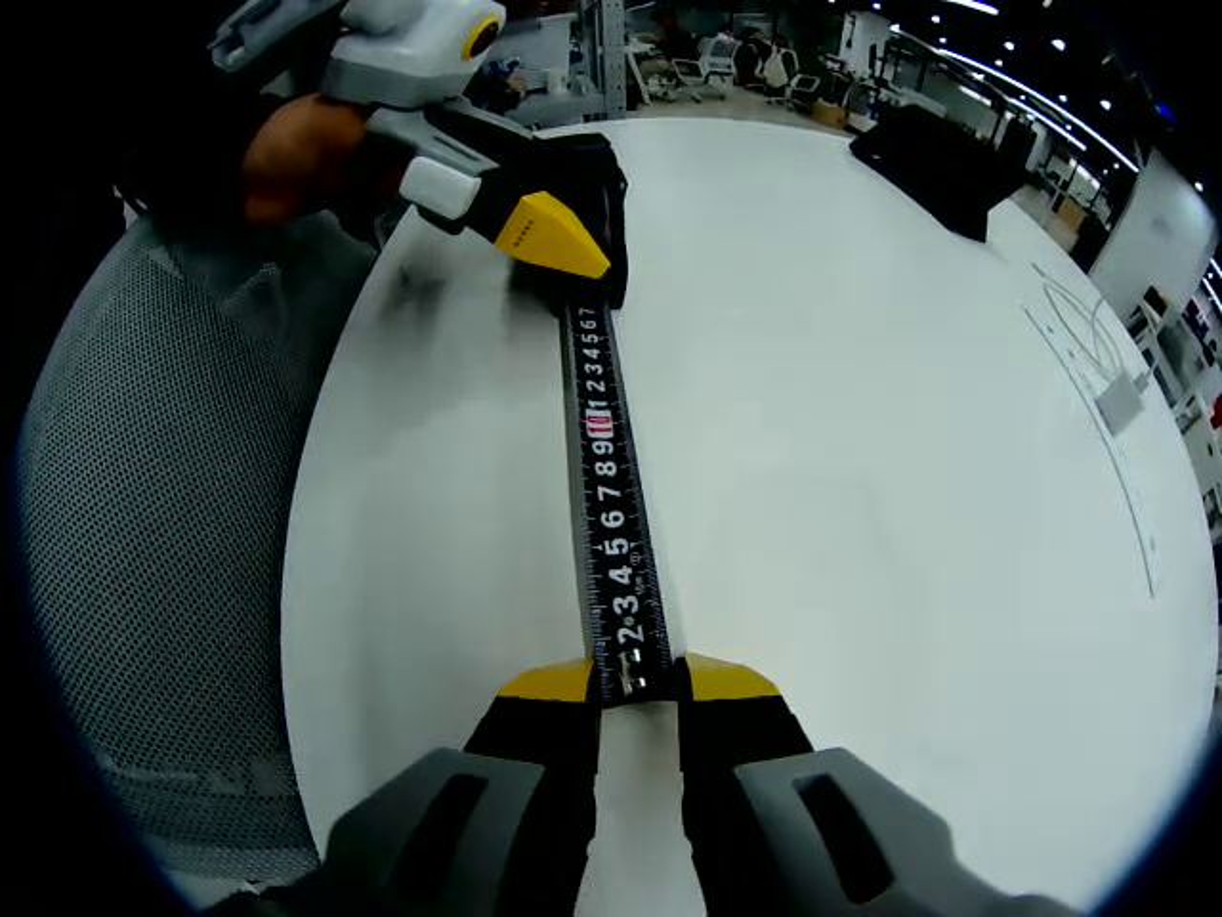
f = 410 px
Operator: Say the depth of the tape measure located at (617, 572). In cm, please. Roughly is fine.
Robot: That's 13 cm.
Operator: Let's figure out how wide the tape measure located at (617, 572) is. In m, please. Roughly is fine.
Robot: Around 0.02 m across.
